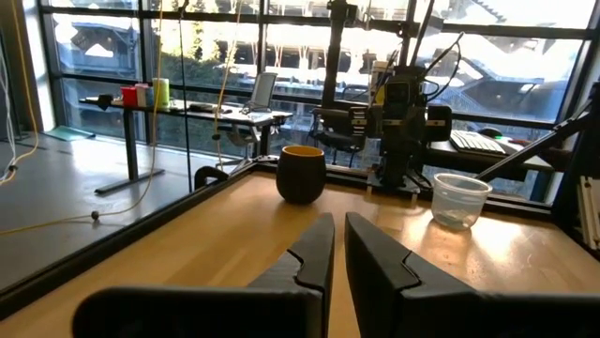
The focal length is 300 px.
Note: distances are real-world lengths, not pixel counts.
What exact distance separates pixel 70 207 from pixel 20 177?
0.982 metres

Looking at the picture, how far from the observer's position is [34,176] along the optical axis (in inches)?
111.74

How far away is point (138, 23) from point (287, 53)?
6.077 feet

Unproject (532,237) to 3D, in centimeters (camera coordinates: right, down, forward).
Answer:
(44.5, 12.6, 58.3)

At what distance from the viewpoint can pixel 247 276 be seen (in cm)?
39.4

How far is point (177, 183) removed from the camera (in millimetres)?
3024

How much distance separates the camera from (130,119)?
2697mm

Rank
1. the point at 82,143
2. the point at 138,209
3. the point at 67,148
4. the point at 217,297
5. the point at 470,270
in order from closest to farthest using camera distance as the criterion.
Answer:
the point at 217,297 → the point at 470,270 → the point at 138,209 → the point at 67,148 → the point at 82,143

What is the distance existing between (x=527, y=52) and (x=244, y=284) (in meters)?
3.588

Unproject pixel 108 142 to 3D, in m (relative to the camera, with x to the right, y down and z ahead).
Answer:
(-2.705, -0.417, 4.192)

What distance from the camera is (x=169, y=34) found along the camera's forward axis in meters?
3.477

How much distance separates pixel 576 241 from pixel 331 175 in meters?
0.519

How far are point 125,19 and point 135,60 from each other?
47.2 centimetres

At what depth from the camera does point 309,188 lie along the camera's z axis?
1.997ft

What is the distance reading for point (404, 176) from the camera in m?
0.739

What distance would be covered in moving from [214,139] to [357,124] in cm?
172.2

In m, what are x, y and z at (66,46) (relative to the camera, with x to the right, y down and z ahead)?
(-3.033, -1.610, 3.851)

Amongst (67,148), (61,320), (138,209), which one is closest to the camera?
(61,320)

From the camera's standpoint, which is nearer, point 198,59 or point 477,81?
point 477,81

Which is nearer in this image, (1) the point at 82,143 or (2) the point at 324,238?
(2) the point at 324,238

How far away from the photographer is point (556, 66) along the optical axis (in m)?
2.863

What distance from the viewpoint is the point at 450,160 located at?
982 mm

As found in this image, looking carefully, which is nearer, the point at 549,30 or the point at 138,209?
the point at 138,209
